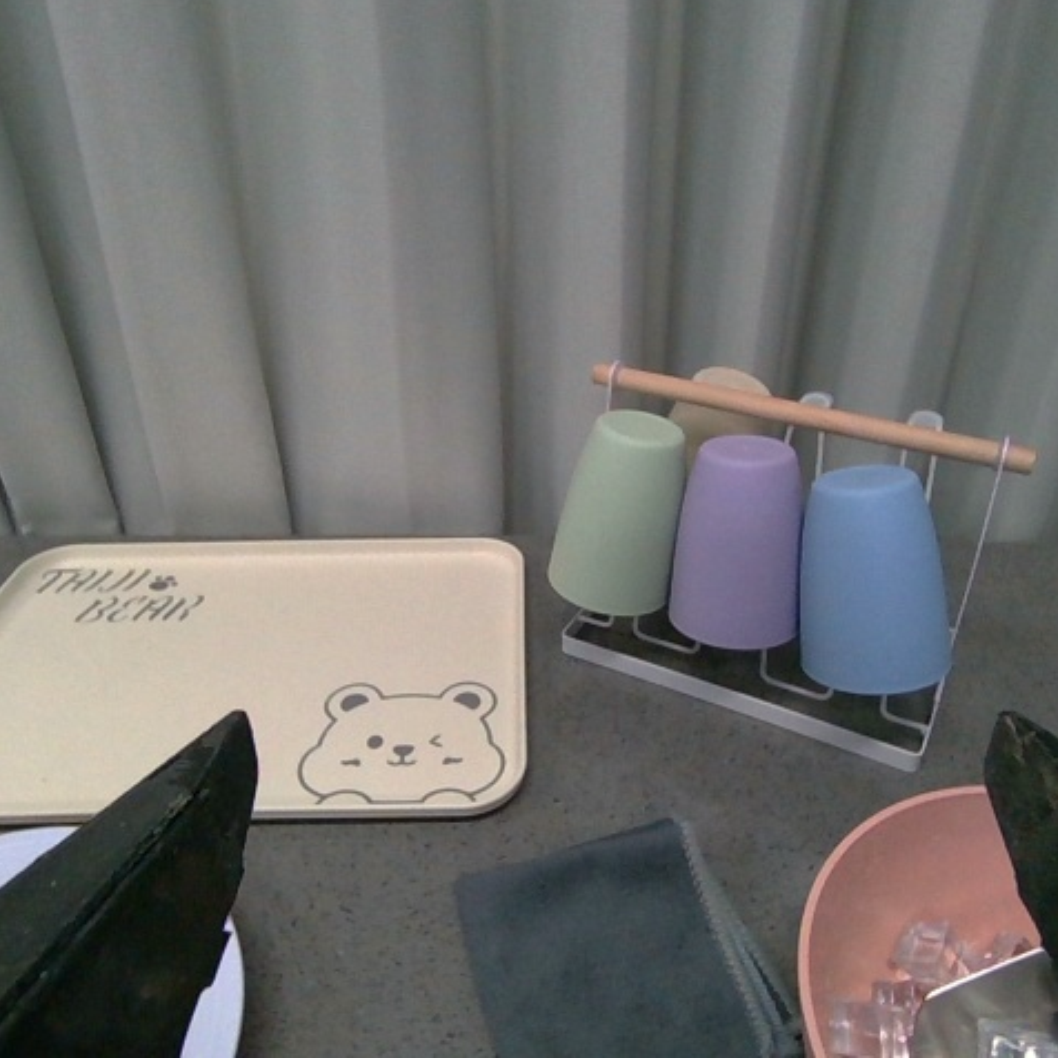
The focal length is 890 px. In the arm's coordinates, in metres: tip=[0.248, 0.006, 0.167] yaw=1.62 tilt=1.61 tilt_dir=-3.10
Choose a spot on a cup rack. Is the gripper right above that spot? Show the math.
Cup rack: pixel (825, 414)
Where the gripper would land: below the picture
Error right in the picture ≈ 0.155 m
Error up in the picture ≈ 0.396 m
Picture right, in the arm's axes = (cos(yaw), sin(yaw)) = (cos(1.62), sin(1.62)) = (-0.049, 0.999)
Picture up, in the arm's axes = (-sin(yaw), cos(yaw)) = (-0.999, -0.049)
Move = error right × picture right + error up × picture up = 0.155 × (-0.049, 0.999) + 0.396 × (-0.999, -0.049) = (-0.403, 0.135) m
Goal = tip + move = (0.248, 0.006) + (-0.403, 0.135) = (-0.155, 0.141) m
Length of the move = √((-0.403)² + 0.135²) = 0.425 m
Lined up (within 0.02 m)? 0.425 ≥ 0.02, so no
